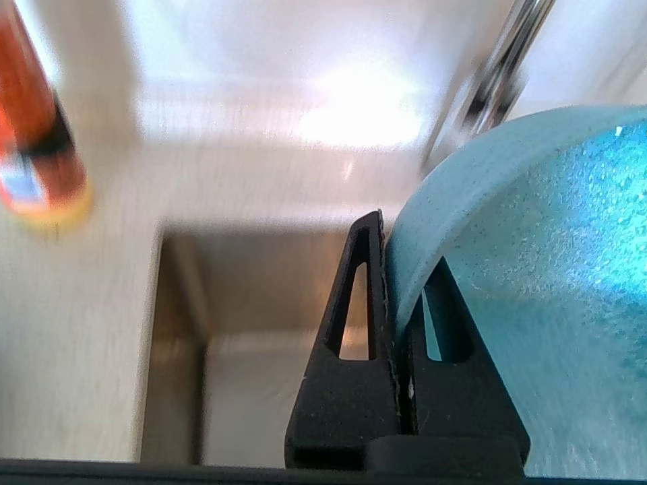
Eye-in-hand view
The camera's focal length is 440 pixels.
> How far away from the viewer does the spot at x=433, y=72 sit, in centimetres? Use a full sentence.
Measured from the camera, the spot at x=433, y=72 is 34.4 centimetres away.
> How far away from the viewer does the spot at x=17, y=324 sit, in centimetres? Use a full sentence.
Measured from the camera, the spot at x=17, y=324 is 28.1 centimetres away.
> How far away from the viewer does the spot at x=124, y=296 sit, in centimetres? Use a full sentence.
Measured from the camera, the spot at x=124, y=296 is 29.8 centimetres away.
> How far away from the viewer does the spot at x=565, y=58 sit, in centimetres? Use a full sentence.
Measured from the camera, the spot at x=565, y=58 is 35.3 centimetres away.
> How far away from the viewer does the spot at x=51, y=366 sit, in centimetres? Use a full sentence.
Measured from the camera, the spot at x=51, y=366 is 26.9 centimetres away.
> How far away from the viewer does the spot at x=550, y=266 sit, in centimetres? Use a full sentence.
Measured from the camera, the spot at x=550, y=266 is 15.0 centimetres away.
